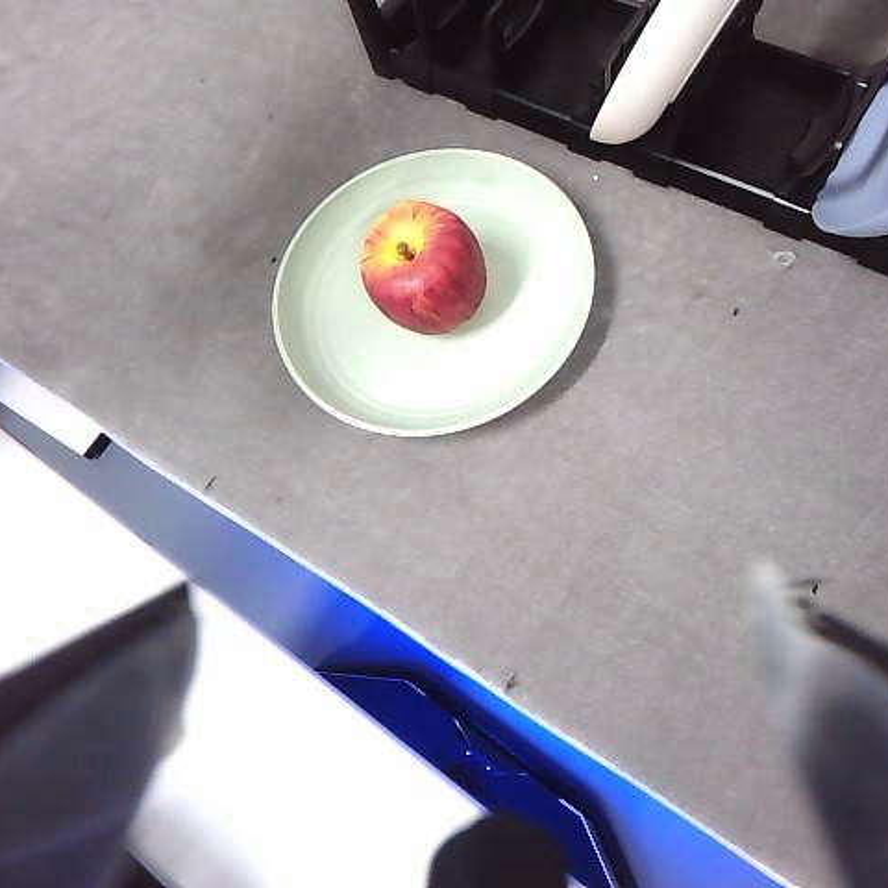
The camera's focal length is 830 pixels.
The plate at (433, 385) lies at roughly 0.50 m from the camera.
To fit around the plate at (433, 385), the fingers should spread 0.20 m.
